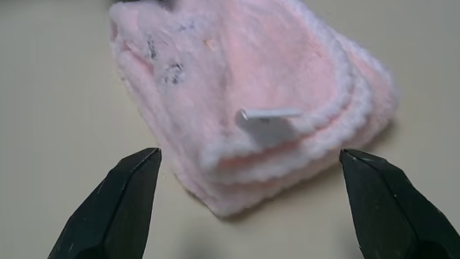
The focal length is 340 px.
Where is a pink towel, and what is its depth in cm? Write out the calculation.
Pixel: (232, 43)
Edge pixels: (148, 124), (332, 29)
Size in pixels = √((332 − 148)² + (124 − 29)²) = 207 px
True size ≈ 13.1 cm
Distance from the camera = focal length × true size / size in pixels = 340 × 13.1 / 207 = 21.5 cm
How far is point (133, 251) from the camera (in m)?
0.094
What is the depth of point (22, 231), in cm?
15.8
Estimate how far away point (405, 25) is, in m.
0.290
